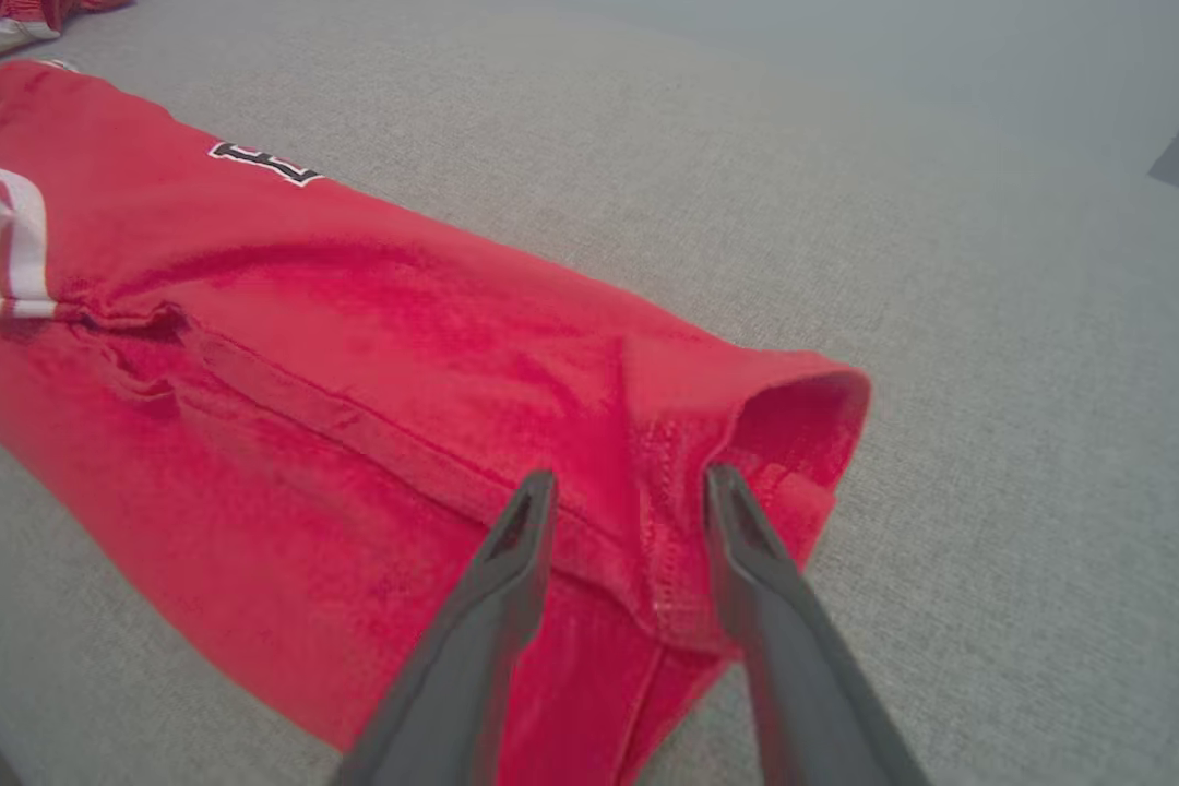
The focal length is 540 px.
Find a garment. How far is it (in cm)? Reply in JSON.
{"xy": [295, 372], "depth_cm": 15.3}
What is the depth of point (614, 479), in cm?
13.2
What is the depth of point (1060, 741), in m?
0.12
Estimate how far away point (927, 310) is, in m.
0.19
